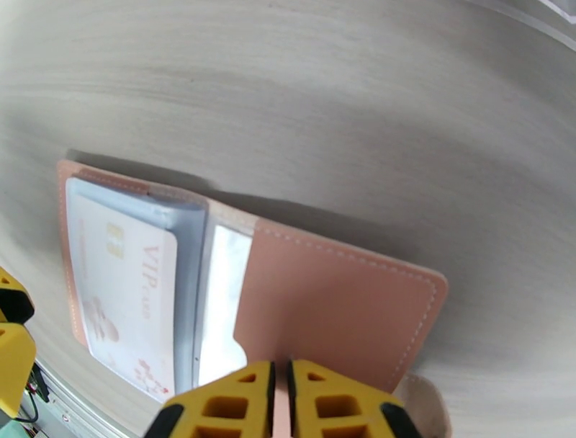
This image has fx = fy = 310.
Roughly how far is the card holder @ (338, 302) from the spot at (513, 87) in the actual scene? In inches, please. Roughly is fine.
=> They're about 3 inches apart.
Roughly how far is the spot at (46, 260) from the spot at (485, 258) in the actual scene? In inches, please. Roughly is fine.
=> They're about 8 inches apart.
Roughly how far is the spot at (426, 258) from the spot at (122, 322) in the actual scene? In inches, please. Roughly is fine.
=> They're about 5 inches apart.
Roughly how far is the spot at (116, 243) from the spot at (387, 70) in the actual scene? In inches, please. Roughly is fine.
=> They're about 4 inches apart.
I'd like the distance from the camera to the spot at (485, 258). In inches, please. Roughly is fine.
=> It's about 3 inches away.
